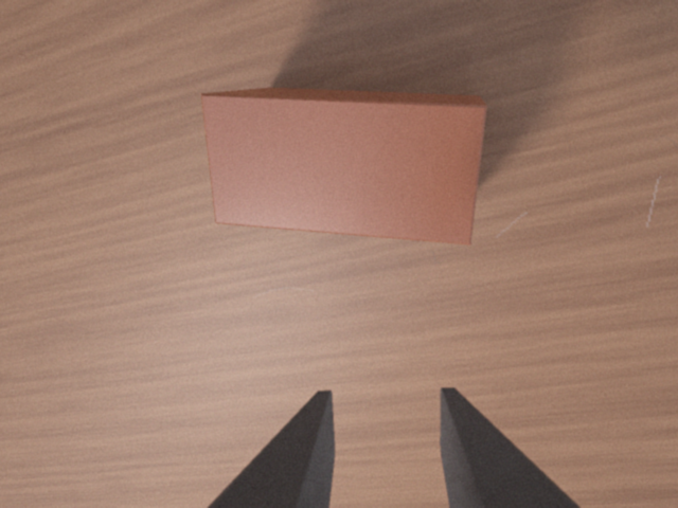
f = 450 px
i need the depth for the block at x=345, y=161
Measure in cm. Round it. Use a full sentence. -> Relative to the camera, the block at x=345, y=161 sits at a depth of 13 cm.
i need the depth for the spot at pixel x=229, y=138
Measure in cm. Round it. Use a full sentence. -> Relative to the camera, the spot at pixel x=229, y=138 sits at a depth of 13 cm.
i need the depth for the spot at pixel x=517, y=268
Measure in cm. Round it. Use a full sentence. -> Relative to the camera, the spot at pixel x=517, y=268 sits at a depth of 18 cm.
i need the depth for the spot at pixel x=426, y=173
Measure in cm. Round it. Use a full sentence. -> Relative to the camera, the spot at pixel x=426, y=173 sits at a depth of 12 cm.
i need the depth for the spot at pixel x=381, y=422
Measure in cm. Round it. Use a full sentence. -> Relative to the camera, the spot at pixel x=381, y=422 sits at a depth of 23 cm.
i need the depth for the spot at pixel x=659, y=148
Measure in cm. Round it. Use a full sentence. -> Relative to the camera, the spot at pixel x=659, y=148 sits at a depth of 15 cm.
